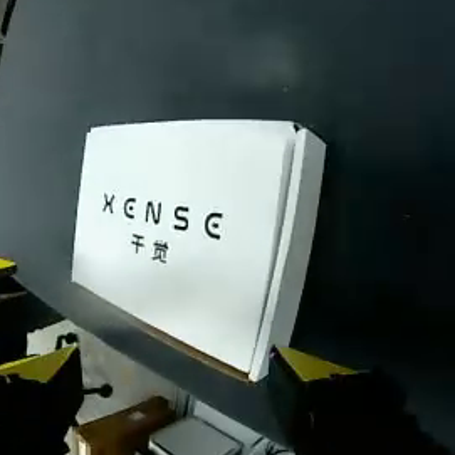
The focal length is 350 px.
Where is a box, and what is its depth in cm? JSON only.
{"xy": [192, 234], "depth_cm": 20.4}
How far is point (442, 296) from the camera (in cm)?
14.3
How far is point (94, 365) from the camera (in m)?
1.721
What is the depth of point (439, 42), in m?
0.136
